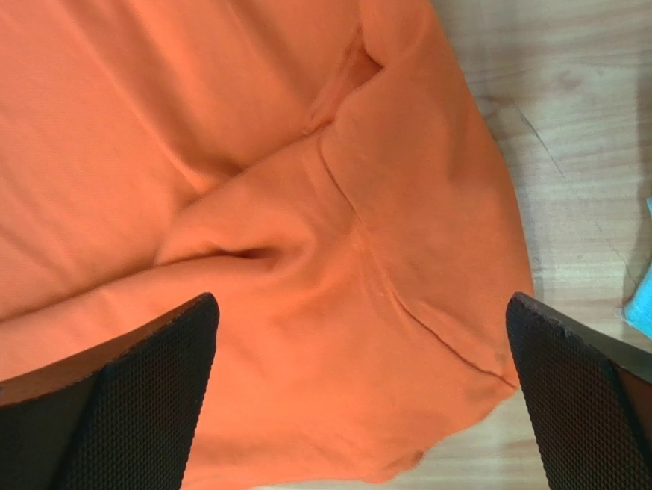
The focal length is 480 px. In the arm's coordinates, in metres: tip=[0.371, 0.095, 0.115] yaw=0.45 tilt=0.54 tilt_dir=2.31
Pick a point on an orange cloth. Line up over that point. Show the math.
Orange cloth: pixel (185, 134)
Where the gripper would land: (399, 208)
Offset right in the picture ≈ -0.114 m
Offset up in the picture ≈ 0.033 m
Picture right, in the arm's axes = (cos(yaw), sin(yaw)) = (cos(0.45), sin(0.45)) = (0.900, 0.435)
Picture up, in the arm's axes = (-sin(yaw), cos(yaw)) = (-0.435, 0.900)
Move = offset right × picture right + offset up × picture up = -0.114 × (0.900, 0.435) + 0.033 × (-0.435, 0.900) = (-0.117, -0.020) m
Target = tip + move = (0.371, 0.095) + (-0.117, -0.020) = (0.254, 0.075) m
Length of the move = √((-0.117)² + (-0.020)²) = 0.119 m
Lined up already (within 0.02 m)? 0.119 ≥ 0.02, so no
